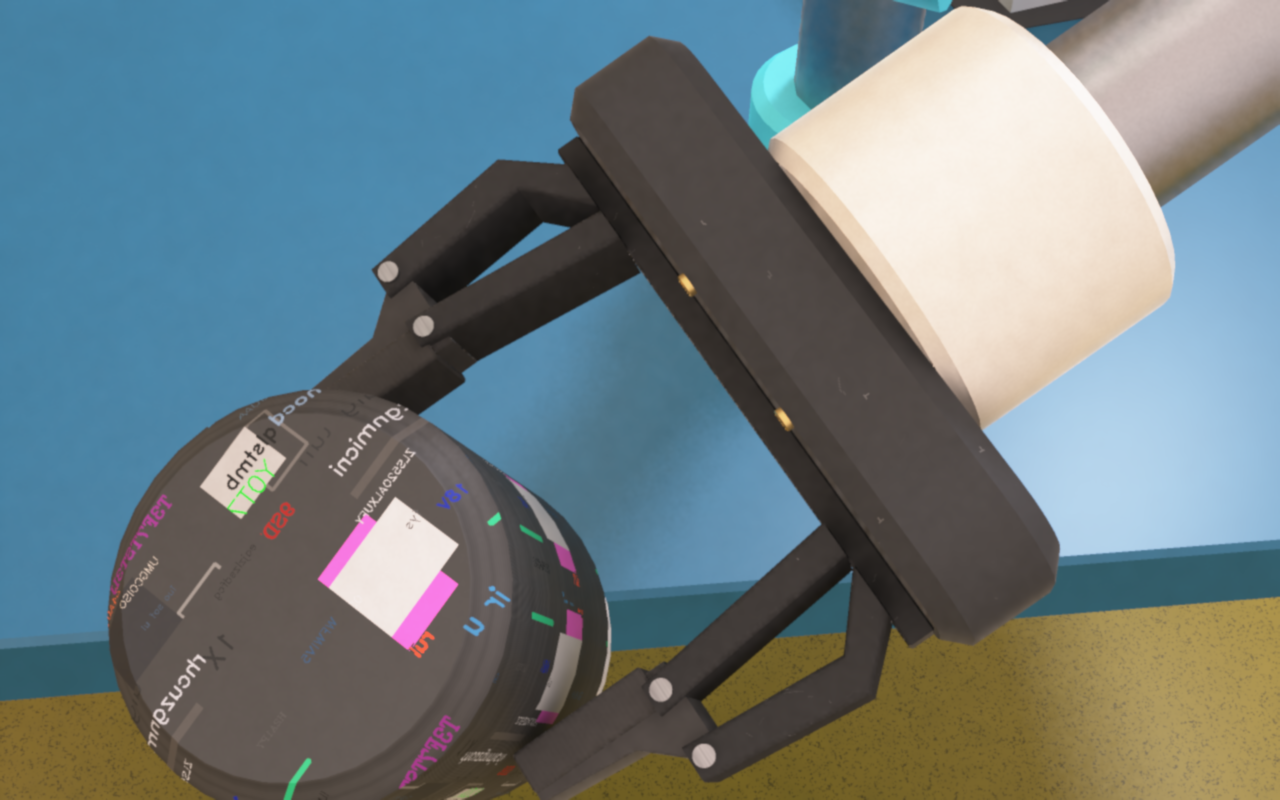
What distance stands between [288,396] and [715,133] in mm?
99

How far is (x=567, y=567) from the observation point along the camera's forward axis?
0.330 meters

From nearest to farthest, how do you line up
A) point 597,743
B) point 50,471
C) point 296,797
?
1. point 296,797
2. point 597,743
3. point 50,471

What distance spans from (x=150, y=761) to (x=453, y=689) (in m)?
1.053

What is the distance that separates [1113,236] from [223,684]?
0.182 m

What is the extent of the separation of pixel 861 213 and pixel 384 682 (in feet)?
0.399

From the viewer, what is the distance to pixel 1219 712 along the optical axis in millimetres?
1297

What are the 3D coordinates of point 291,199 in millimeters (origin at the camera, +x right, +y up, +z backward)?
(-125, 72, -570)

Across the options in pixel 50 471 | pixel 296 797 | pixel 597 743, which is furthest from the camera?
pixel 50 471

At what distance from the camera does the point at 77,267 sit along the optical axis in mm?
543

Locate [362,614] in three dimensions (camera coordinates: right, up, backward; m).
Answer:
(-0.049, -0.038, -0.279)

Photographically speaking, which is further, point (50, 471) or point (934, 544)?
point (50, 471)

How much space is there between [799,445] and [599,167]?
0.248ft

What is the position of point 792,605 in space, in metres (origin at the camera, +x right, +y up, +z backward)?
(0.030, -0.040, -0.311)

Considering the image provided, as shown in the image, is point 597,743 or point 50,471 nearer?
point 597,743

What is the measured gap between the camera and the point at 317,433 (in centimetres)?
28.8

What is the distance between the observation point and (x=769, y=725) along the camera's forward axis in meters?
0.304

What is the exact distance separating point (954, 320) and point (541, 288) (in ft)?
0.292

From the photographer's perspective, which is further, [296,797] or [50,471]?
[50,471]

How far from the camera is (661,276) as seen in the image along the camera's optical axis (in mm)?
336

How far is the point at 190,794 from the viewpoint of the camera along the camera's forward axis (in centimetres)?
122.2

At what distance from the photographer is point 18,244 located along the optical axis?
0.550m

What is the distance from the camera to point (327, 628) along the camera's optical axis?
11.00 inches
